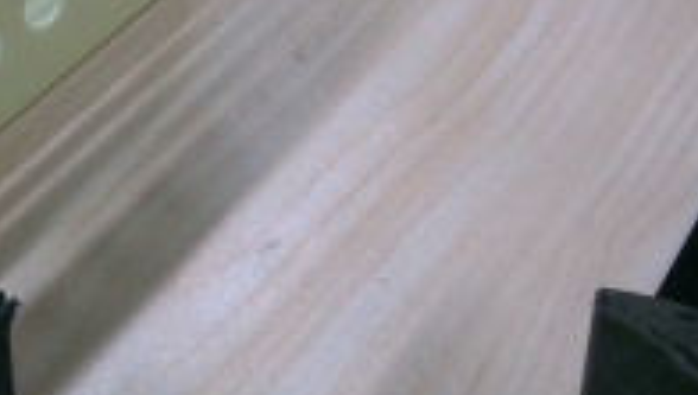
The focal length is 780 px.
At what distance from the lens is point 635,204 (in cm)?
15.5

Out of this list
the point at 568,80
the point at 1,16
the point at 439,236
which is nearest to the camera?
the point at 1,16

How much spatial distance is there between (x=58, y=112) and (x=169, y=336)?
5.2 cm

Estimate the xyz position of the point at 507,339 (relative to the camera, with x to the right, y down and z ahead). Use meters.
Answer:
(0.026, 0.024, 0.134)

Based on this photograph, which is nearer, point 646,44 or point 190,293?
point 190,293

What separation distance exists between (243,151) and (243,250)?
2.2 cm

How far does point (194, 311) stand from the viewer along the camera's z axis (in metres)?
0.127

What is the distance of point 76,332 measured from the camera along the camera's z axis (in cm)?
12.1

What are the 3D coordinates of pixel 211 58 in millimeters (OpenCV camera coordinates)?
(-28, -28, 159)

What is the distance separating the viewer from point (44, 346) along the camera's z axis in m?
0.119

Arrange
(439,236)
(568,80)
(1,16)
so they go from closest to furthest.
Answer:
(1,16) < (439,236) < (568,80)

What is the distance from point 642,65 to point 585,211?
0.139 ft

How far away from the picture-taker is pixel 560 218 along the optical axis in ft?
0.492

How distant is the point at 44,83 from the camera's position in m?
0.143

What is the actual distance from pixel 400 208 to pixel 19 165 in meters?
0.071

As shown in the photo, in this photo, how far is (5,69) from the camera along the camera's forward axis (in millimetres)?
130

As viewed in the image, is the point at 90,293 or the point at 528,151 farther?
the point at 528,151

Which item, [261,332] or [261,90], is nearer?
[261,332]

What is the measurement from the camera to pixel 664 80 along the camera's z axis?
17.4 centimetres

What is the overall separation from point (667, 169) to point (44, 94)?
122 mm

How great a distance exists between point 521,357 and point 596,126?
0.055 m

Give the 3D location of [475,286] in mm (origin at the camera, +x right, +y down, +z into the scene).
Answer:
(22, 16, 139)

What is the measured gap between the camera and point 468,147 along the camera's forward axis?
0.156 meters
